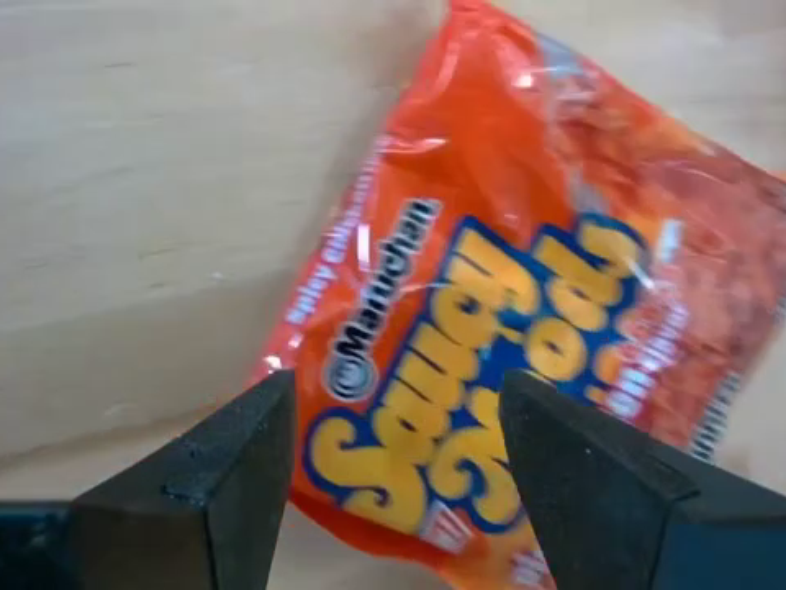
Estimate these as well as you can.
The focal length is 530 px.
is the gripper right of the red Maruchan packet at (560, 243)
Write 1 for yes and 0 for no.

0

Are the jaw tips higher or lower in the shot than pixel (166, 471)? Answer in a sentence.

The jaw tips are higher in the shot.

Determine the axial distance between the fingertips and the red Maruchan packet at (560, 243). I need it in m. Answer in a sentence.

For the fingertips to be even with the red Maruchan packet at (560, 243), the arm must advance 0.025 m.

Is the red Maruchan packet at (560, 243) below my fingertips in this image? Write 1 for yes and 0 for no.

0.

